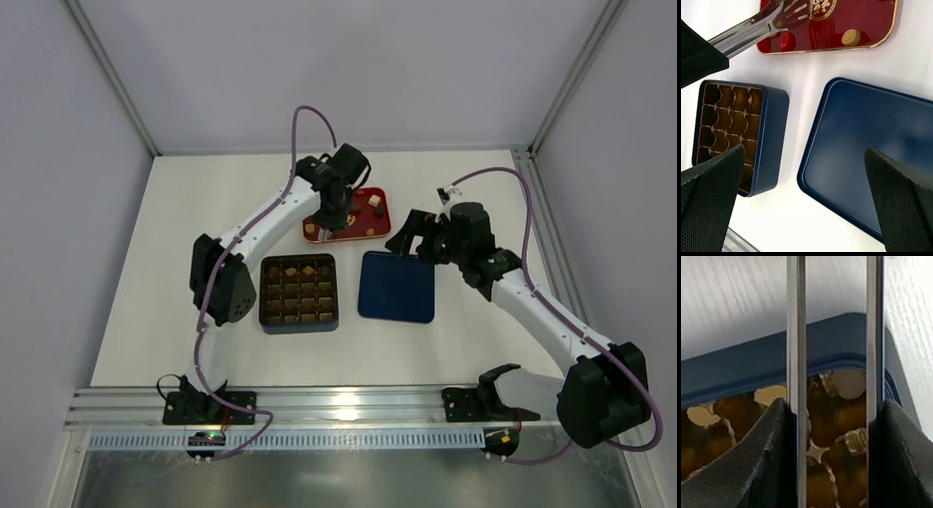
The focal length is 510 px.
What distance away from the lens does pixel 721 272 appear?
0.275 m

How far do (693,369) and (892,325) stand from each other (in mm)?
112

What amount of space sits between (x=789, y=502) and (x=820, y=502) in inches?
6.66

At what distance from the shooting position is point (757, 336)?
0.290 meters

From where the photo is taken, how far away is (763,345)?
0.912 feet

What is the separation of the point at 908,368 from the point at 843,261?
72 mm

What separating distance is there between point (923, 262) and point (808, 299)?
6.4 centimetres

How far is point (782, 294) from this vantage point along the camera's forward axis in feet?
0.906

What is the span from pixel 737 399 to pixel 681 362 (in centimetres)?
4.7

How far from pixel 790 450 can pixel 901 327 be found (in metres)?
0.171

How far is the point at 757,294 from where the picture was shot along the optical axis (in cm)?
27.8

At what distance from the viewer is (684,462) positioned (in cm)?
29.3

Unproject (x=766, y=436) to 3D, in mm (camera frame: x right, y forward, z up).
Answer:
(-9, 111, -12)

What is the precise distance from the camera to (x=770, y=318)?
284 millimetres

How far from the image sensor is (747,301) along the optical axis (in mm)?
281

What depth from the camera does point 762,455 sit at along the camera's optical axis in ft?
0.327

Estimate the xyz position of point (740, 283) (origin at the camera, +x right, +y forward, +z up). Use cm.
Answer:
(-3.6, 27.7, 5.4)

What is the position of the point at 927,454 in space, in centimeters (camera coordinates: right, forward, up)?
(2.4, 9.9, -1.4)
